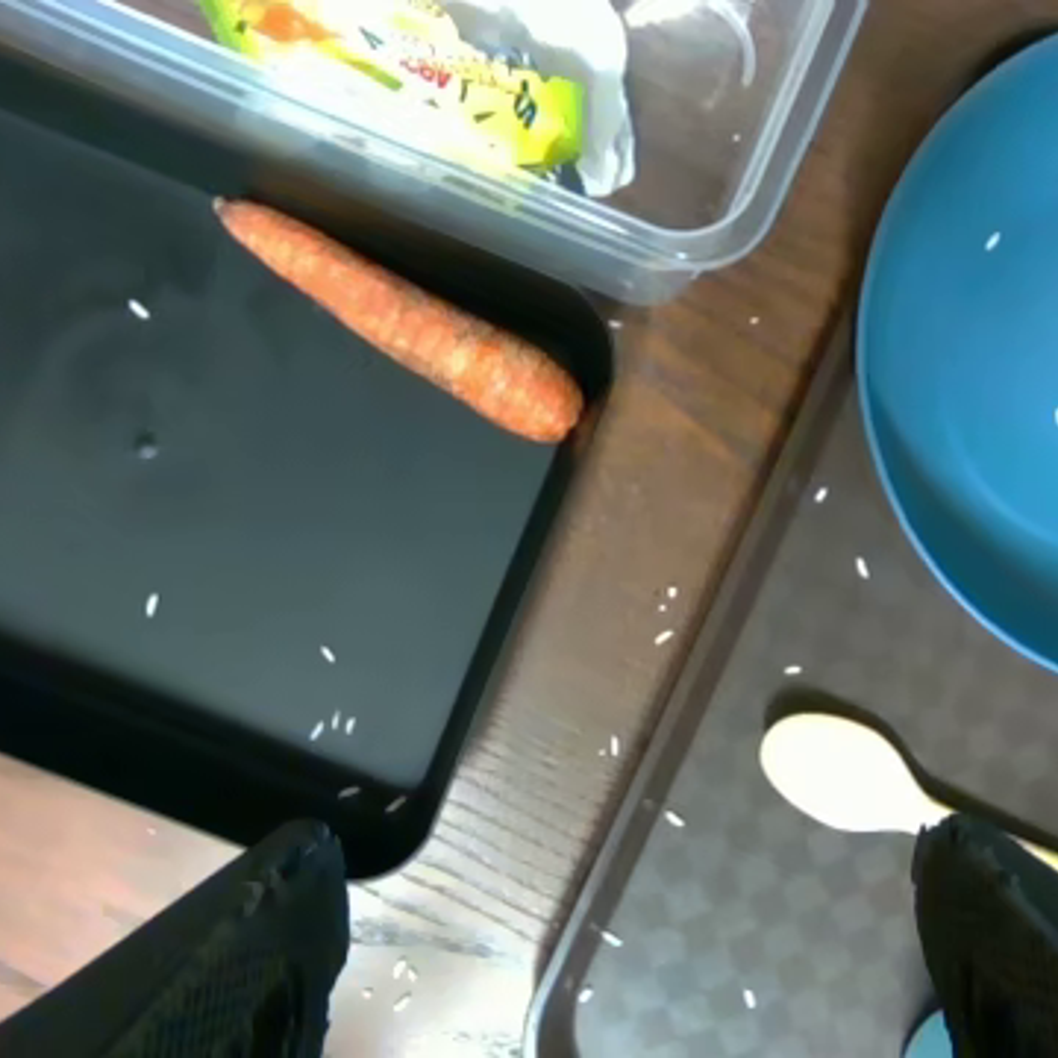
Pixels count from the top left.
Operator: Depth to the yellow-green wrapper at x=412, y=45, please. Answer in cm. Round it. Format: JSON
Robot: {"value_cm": 25}
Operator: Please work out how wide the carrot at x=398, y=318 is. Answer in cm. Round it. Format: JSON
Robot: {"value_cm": 2}
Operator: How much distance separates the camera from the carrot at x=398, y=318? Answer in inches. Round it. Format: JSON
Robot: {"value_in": 12}
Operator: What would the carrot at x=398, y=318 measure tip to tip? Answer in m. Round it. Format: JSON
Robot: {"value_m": 0.13}
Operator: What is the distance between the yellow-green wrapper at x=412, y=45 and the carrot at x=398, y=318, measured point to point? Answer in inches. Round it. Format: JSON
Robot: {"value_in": 3}
